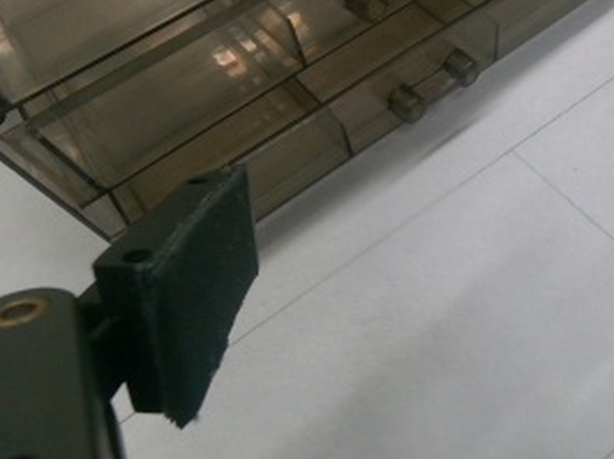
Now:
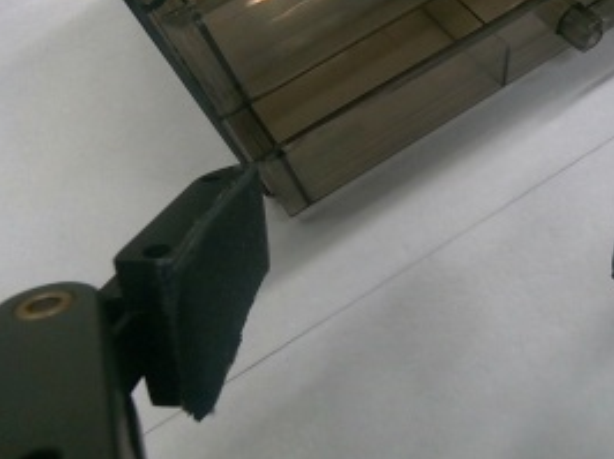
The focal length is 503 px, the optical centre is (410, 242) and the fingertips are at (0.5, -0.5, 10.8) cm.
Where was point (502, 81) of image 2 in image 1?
[349, 153]
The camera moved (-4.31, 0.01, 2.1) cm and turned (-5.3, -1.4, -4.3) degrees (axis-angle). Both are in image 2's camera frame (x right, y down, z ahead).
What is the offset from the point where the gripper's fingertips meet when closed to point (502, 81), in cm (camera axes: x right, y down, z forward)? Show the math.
In image 1: (349, 153)
Lens distortion: small
Corrected for the turn = (349, 153) rotated by (5.3, 1.4, 4.3) degrees = (369, 100)
Disparity in x = 369 - 502 = -133 px
Pixels from centre = 369 - 410 = -41 px
Depth = (focal length * move right - pixels from centre * move ahead) / disparity = (503 * (-4.31) - (-41) * 2.1) / (-133) = (-2167.93 - (-86.1)) / (-133) = -2081.83 / (-133) = 15.7 cm
Right of the camera = (x - centre x) * depth / focal length = (502 - 410) * 15.7 / 503 = 2.9 cm
Down from the camera = (y - centre y) * depth / focal length = (81 - 242) * 15.7 / 503 = -5.0 cm
From the fingertips = (right, down, depth) - fingertips = (2.9, -5.0, 15.7) - (0.5, -0.5, 10.8) = (2.4, -4.5, 4.9) cm
Would closing now pinch that exact spot? no
